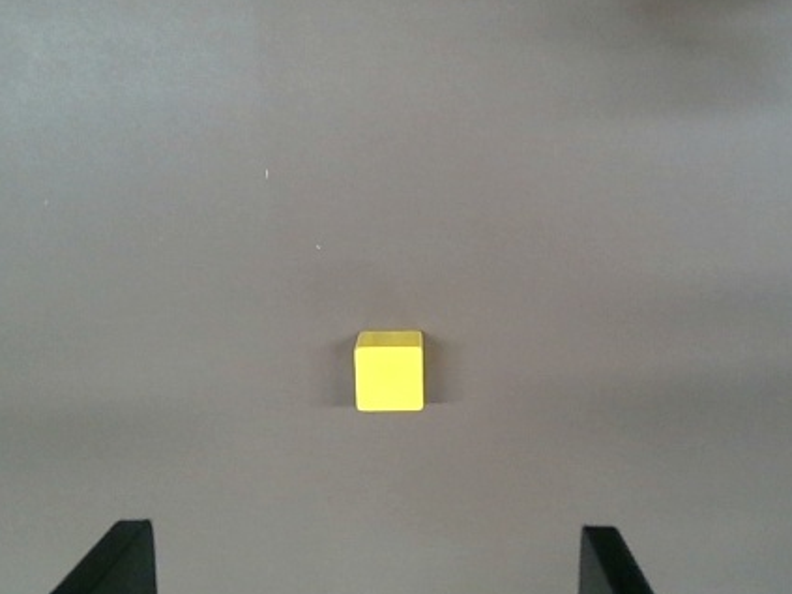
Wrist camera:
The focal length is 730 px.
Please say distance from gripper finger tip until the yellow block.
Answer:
14.5 inches
